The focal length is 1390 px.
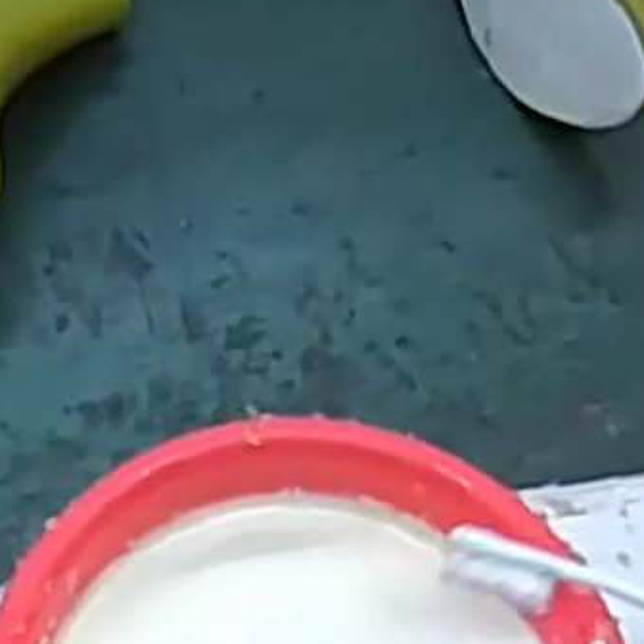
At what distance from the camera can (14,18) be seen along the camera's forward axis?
0.624 m

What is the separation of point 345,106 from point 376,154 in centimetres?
3.2

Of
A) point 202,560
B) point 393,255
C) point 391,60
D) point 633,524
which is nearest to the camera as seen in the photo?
point 202,560

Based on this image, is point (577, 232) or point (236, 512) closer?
point (236, 512)

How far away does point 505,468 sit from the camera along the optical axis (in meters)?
0.586

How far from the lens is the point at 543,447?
59.1cm

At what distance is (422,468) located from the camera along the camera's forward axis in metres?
0.456

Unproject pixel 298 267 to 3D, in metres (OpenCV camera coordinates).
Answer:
(-0.011, -0.025, 0.631)

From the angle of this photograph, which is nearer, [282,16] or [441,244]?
[441,244]

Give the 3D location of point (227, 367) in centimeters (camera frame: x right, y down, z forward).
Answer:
(-4.1, 1.9, 59.6)

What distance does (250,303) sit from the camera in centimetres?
61.7

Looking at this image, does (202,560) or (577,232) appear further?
(577,232)

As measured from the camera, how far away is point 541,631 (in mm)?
446

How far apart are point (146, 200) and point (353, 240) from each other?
98 mm

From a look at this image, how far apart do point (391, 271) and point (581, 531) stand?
162 millimetres

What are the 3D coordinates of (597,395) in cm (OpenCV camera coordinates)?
(11.9, 3.2, 60.7)

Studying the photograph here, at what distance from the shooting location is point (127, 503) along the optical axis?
43.4 cm

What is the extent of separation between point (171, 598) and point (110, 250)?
22.4cm

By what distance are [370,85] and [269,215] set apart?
9.7 centimetres

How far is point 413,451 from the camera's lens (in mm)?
456

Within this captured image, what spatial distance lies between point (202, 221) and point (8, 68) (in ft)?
0.364

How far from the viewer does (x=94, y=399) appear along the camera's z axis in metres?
0.580

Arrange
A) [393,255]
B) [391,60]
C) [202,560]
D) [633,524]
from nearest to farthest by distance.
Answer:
[202,560] → [633,524] → [393,255] → [391,60]
